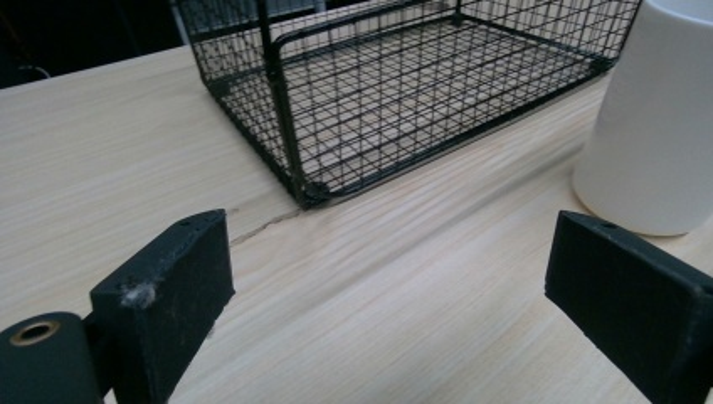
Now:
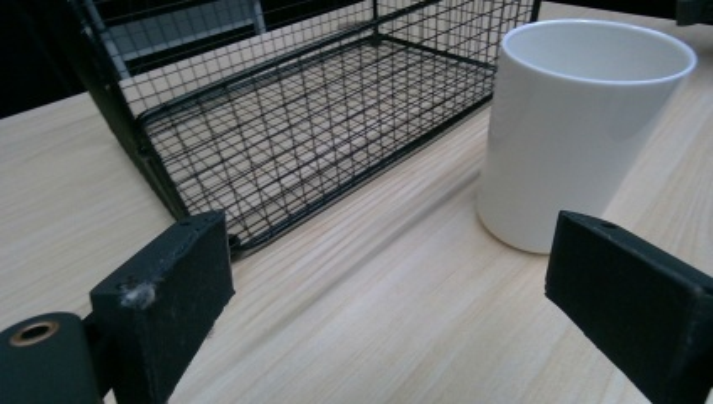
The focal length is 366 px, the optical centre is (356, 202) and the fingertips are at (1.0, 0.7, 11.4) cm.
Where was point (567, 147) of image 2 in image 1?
out of view
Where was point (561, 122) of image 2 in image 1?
out of view
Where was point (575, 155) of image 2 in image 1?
out of view
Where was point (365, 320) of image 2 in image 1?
[457, 275]
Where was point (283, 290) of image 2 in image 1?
[373, 238]
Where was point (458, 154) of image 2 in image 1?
[548, 132]
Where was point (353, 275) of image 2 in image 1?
[444, 232]
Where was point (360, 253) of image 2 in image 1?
[450, 213]
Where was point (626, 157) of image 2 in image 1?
out of view
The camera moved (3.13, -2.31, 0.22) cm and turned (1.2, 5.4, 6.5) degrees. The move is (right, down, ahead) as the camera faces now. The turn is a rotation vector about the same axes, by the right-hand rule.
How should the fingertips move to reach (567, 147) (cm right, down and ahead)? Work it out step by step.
In image 1: out of view, so can't triangulate
Estimated depth ≈ 14.8 cm
Right of the camera = (x - centre x) · depth / focal length = (567 - 356) · 14.8 / 366 = 8.5 cm
Down from the camera = (y - centre y) · depth / focal length = (147 - 202) · 14.8 / 366 = -2.2 cm
Offset = (right, down, depth) - fingertips = (8.5, -2.2, 14.8) - (1.0, 0.7, 11.4) = (7.5, -2.9, 3.4) cm
Between the fingers? no
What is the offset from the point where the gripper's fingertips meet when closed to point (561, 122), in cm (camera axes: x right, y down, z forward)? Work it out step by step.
In image 1: out of view, so can't triangulate
Estimated depth ≈ 14.4 cm
Right of the camera = (x - centre x) · depth / focal length = (561 - 356) · 14.4 / 366 = 8.1 cm
Down from the camera = (y - centre y) · depth / focal length = (122 - 202) · 14.4 / 366 = -3.1 cm
Offset = (right, down, depth) - fingertips = (8.1, -3.1, 14.4) - (1.0, 0.7, 11.4) = (7.1, -3.8, 3.0) cm
Between the fingers? no
